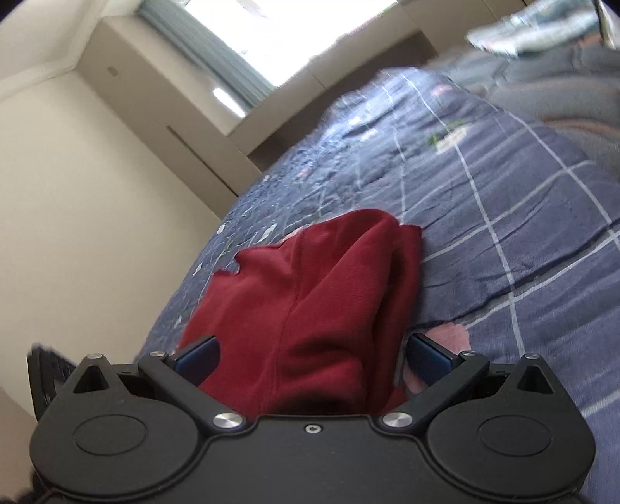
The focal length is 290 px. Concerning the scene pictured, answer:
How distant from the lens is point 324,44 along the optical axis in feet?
5.230

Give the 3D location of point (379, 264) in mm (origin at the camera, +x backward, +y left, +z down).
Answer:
(-149, -34, -1)

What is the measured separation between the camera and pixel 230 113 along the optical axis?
6.108ft

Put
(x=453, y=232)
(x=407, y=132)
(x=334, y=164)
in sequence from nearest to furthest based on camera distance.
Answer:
(x=453, y=232)
(x=407, y=132)
(x=334, y=164)

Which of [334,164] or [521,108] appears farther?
[334,164]

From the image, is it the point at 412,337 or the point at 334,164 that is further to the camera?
the point at 334,164

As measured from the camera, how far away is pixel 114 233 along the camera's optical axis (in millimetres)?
1403

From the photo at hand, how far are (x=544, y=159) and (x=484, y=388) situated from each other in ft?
0.580

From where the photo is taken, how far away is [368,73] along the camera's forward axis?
4.611 feet

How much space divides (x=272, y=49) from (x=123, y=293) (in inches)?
75.93

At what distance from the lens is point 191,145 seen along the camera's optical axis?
5.826 feet

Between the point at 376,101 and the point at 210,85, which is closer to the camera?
the point at 376,101

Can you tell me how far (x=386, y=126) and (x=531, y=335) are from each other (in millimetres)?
468

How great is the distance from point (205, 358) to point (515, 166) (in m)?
0.236

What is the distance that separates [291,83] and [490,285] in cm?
173.0

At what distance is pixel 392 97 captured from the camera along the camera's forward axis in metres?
0.597

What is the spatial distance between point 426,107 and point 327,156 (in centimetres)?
25.9

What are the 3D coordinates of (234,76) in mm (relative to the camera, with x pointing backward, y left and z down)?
(-1789, 619, -1438)

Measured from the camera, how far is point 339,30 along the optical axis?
1509mm

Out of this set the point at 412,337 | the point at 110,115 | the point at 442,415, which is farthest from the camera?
the point at 110,115

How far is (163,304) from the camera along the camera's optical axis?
4.960 ft

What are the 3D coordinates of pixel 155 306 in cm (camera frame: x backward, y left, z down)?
(-146.6, 92.2, 23.2)

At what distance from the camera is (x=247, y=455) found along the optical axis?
45 mm
